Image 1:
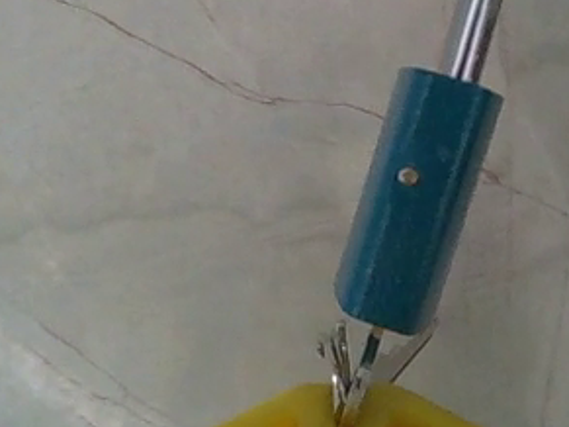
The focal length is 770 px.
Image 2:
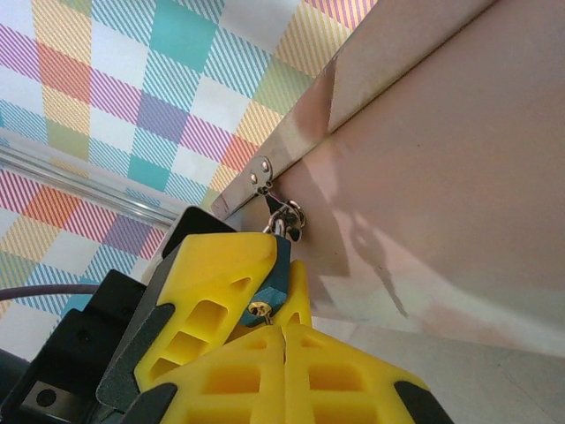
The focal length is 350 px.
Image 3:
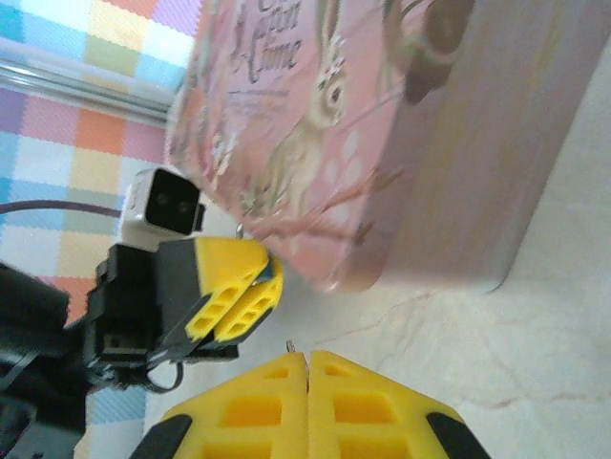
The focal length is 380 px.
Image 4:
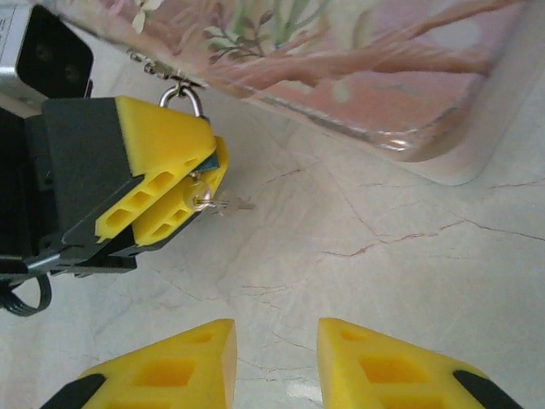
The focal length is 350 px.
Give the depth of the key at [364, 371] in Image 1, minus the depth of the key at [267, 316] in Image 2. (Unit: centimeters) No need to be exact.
-3
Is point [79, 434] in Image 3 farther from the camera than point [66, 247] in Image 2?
no
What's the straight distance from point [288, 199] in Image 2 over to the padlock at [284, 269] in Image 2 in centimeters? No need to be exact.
4
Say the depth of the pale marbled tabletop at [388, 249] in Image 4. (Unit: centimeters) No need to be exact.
16
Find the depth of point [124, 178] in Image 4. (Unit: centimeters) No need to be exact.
13
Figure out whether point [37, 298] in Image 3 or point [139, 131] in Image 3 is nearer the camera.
point [37, 298] in Image 3
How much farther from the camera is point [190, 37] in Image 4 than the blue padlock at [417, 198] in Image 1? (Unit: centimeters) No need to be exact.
4
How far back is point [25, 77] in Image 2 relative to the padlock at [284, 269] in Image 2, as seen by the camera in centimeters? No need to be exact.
51
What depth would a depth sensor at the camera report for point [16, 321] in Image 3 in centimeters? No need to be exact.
23
